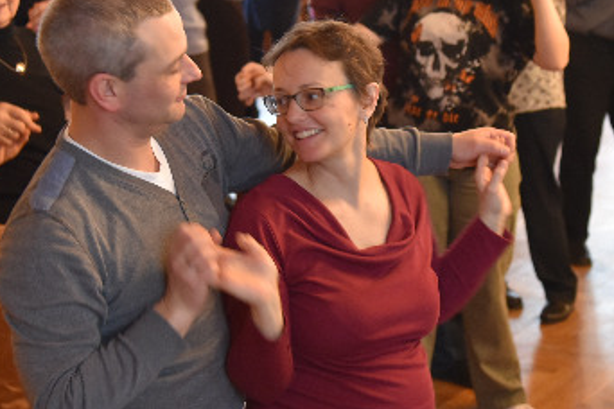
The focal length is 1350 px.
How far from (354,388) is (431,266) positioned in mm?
271

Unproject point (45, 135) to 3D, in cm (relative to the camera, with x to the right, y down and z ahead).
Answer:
(-56, -15, 293)

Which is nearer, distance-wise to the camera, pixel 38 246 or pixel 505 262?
pixel 38 246

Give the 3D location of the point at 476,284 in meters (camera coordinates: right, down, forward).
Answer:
(0.28, 0.13, 2.22)

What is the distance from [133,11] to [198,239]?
0.35m

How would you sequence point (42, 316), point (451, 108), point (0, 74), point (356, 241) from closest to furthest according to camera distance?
point (42, 316)
point (356, 241)
point (0, 74)
point (451, 108)

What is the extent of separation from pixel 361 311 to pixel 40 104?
119 cm

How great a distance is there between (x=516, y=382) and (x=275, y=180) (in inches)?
78.0

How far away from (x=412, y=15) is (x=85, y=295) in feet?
7.14

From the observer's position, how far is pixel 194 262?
171cm

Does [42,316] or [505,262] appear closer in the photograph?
[42,316]

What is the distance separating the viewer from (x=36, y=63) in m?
2.97

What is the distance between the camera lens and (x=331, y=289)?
2018 millimetres

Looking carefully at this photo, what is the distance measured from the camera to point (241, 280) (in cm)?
174

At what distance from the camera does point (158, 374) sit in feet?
6.00

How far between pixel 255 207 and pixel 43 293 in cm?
41

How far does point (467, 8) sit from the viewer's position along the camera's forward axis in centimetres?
373

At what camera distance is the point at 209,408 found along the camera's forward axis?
194cm

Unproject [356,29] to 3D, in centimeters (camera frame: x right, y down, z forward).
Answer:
(8, -29, 221)

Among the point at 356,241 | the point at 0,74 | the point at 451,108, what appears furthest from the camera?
the point at 451,108

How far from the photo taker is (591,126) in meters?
4.98

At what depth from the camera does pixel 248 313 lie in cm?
191

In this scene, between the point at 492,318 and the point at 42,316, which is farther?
the point at 492,318
